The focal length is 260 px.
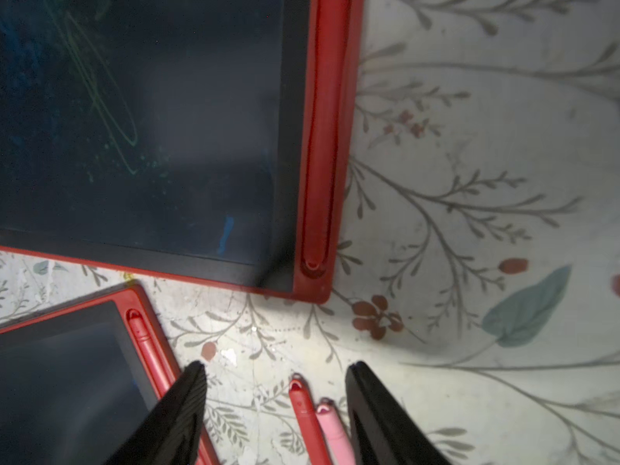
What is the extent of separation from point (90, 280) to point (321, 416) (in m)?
0.130

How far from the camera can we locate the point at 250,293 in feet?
0.357

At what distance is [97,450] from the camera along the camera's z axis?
14.5 cm

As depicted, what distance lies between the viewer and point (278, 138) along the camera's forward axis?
95 millimetres

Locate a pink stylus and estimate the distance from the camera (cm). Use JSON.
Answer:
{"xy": [334, 431], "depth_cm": 12.1}

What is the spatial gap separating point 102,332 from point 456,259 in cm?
16.7

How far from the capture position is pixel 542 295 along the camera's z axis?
0.099 metres

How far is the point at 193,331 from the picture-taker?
0.122 m

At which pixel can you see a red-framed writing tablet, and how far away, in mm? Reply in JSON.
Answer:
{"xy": [112, 120], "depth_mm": 100}

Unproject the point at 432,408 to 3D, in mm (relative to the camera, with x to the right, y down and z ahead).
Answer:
(49, 67, 114)

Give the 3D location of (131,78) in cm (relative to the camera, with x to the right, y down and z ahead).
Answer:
(-7.1, -5.7, 9.5)

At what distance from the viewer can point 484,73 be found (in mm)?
86

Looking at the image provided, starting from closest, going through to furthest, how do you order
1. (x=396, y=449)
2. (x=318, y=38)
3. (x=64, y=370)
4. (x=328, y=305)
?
(x=396, y=449) < (x=318, y=38) < (x=328, y=305) < (x=64, y=370)

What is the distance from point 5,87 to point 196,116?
0.314 ft

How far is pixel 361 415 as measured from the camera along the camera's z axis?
87 mm

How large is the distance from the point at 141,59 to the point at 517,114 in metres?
0.132

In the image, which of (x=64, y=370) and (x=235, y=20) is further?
(x=64, y=370)

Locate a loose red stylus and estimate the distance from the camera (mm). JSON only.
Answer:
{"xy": [304, 418], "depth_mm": 120}

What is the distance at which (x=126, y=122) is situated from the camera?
0.326 feet

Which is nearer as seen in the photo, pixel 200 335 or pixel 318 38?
pixel 318 38
